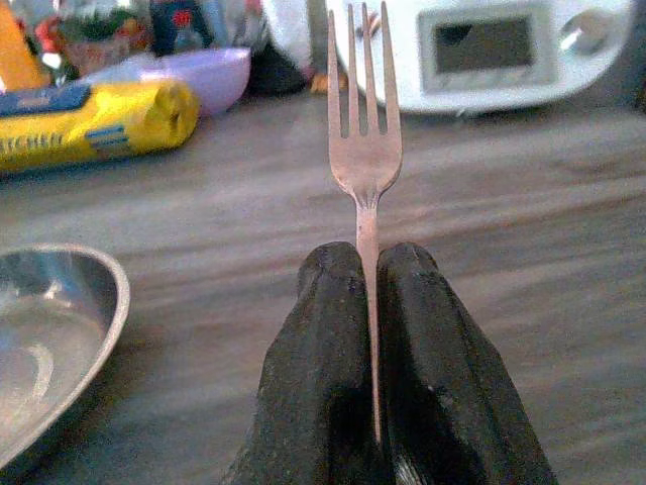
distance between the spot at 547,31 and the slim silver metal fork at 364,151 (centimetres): 35.4
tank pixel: Not in frame.
